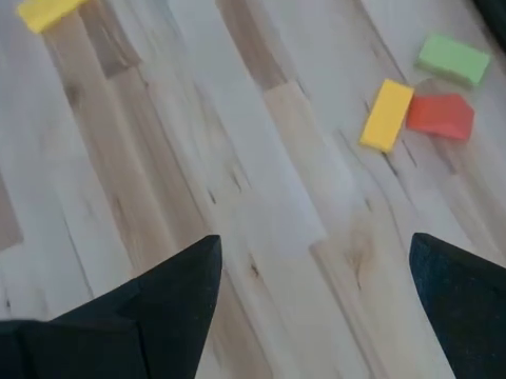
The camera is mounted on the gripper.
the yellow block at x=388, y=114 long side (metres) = 0.065
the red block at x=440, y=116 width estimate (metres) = 0.037
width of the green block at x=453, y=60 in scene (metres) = 0.034
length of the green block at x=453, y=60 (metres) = 0.061
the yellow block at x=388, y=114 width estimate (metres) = 0.030
